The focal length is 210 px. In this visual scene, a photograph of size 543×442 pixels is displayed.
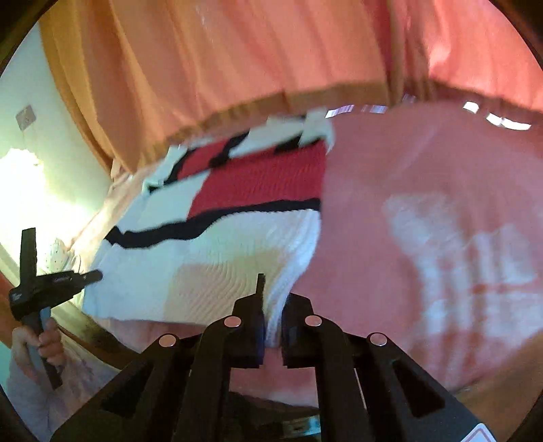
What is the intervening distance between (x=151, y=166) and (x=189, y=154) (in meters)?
0.190

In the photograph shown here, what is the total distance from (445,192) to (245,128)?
449mm

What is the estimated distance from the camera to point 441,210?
0.170 m

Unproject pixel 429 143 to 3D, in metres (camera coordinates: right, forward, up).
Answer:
(0.259, 0.251, 0.137)

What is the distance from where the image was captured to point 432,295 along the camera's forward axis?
4.95 inches

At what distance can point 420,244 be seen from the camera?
15.8cm

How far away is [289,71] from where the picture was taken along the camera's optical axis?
37.5 centimetres

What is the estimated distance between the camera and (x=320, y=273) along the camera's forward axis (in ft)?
0.582

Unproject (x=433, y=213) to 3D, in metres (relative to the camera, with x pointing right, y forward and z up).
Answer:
(0.170, 0.172, 0.015)

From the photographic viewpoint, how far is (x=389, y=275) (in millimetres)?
153

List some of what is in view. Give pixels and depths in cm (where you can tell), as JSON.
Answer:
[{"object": "blanket", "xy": [424, 221], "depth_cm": 17.1}, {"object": "sweater", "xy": [210, 252]}]

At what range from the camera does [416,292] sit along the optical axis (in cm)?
13.3

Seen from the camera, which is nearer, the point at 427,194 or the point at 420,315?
the point at 420,315

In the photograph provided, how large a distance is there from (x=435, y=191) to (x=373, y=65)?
333 mm

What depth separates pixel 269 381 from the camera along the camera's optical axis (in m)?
0.141

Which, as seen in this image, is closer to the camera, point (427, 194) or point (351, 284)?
point (351, 284)

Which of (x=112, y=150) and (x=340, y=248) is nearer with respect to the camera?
(x=340, y=248)

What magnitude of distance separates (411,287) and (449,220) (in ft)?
0.299
